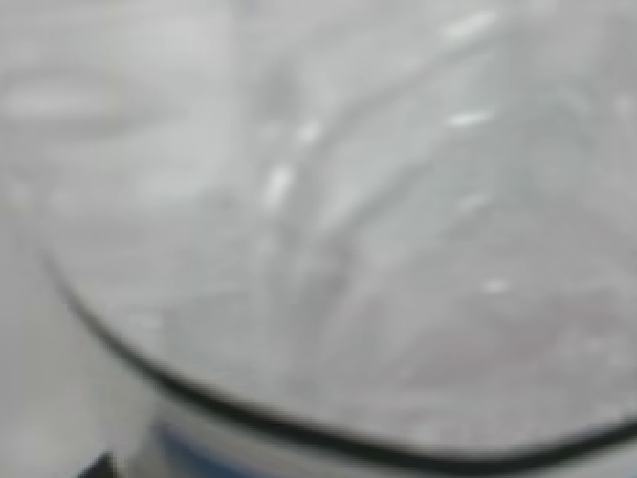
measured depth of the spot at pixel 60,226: 9.4 inches
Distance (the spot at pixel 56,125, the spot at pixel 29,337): 2.1 inches
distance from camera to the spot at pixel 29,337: 9.7 inches
